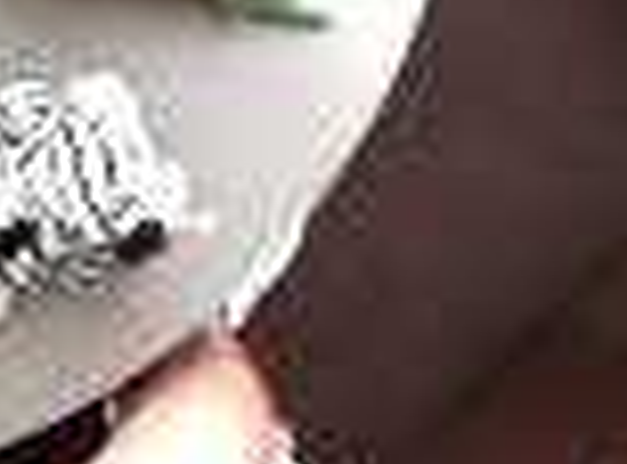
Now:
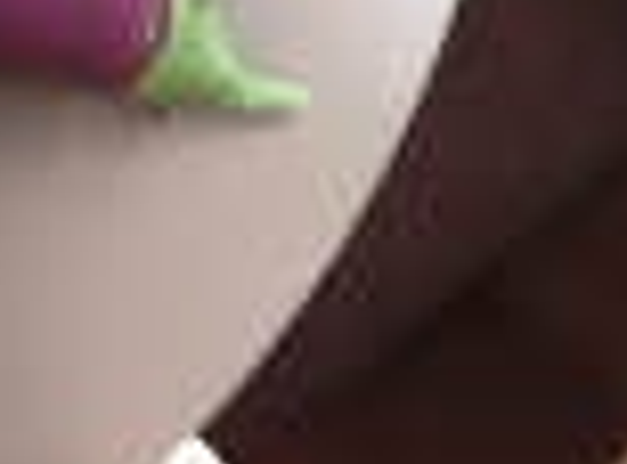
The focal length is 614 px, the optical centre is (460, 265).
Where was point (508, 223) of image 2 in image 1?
[569, 257]
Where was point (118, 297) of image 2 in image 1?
[210, 137]
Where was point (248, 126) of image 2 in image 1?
[303, 29]
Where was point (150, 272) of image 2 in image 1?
[233, 121]
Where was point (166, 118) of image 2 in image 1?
[246, 20]
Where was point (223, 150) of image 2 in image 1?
[283, 42]
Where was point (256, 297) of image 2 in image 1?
[308, 148]
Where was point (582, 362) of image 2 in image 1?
out of view
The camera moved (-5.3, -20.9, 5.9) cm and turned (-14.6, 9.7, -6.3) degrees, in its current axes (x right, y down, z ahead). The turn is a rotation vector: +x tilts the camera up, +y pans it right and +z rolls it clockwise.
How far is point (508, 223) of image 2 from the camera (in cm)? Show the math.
Same point in image 1: (569, 257)
Lens distortion: small
Without the rotation = (569, 257) rotated by (14.6, -9.7, 6.3) degrees = (474, 105)
Shift in y = 105 - 223 = -118 px
Pixels from centre = 105 - 265 = -160 px
Depth = (focal length * move down - pixels from centre * move ahead) / shift = (614 * (-20.9) - (-160) * 5.9) / (-118) = (-12832.6 - (-944)) / (-118) = -11888.6 / (-118) = 100.8 cm
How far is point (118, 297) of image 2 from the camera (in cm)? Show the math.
Same point in image 1: (210, 137)
Lens distortion: too large to triangulate
Depth by eye ~ 25.6 cm
